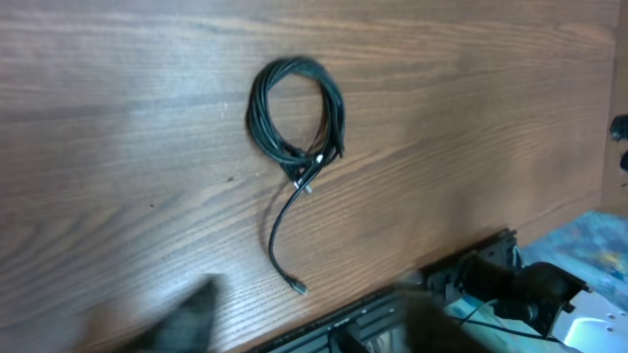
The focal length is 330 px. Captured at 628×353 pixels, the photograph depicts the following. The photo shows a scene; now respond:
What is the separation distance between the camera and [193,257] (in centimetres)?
33.9

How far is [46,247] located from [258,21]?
285 millimetres

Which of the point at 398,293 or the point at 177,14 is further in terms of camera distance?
the point at 398,293

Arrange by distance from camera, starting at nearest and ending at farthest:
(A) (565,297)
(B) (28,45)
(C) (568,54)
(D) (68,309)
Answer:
(B) (28,45)
(D) (68,309)
(A) (565,297)
(C) (568,54)

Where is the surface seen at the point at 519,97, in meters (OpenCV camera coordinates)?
(0.372, -0.143, 0.585)

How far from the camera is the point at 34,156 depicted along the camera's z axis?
26.3 cm

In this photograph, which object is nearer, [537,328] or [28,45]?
[28,45]

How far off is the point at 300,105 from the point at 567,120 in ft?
2.09

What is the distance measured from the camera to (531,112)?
611 mm

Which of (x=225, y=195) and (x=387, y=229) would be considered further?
(x=387, y=229)

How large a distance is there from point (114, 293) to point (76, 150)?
0.14m

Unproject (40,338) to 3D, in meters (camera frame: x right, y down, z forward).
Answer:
(-0.240, 0.142, 0.284)

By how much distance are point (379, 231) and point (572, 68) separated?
0.57 meters

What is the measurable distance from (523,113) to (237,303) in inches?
23.15

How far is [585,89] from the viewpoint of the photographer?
70.4 cm

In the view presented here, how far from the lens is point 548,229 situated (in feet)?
2.35

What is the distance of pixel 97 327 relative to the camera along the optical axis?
304 mm

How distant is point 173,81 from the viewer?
30.4cm

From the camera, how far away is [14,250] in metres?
0.27

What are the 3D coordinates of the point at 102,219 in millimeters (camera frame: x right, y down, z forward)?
(-191, 39, 293)

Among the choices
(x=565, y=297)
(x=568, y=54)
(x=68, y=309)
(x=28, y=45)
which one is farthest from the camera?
(x=568, y=54)

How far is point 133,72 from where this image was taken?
0.945 ft

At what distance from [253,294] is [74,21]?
1.028 feet
